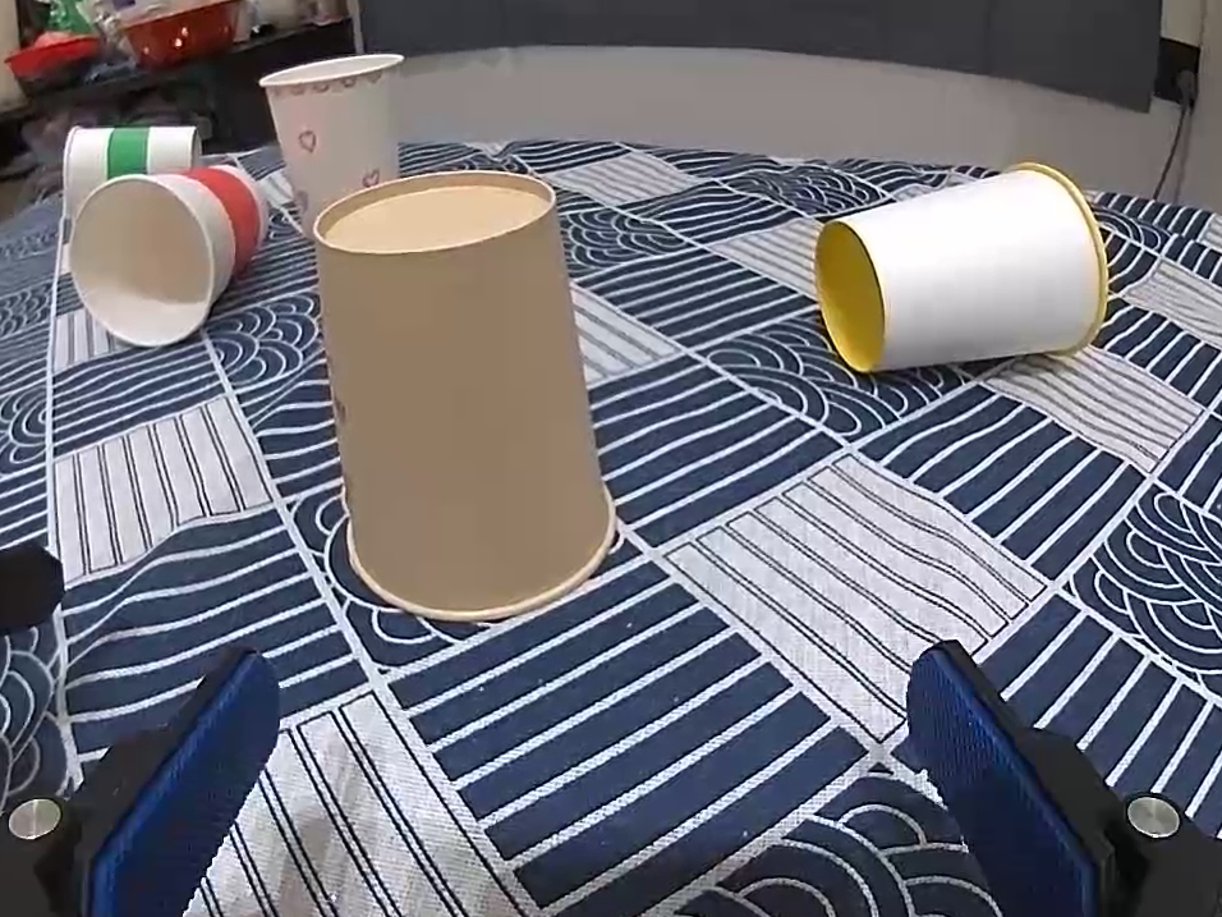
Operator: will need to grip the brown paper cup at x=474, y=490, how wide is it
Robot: 2.1 inches wide.
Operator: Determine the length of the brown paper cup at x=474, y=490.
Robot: Approximately 3.9 inches.
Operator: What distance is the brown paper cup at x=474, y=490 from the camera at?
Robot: Somewhere near 6.3 inches.
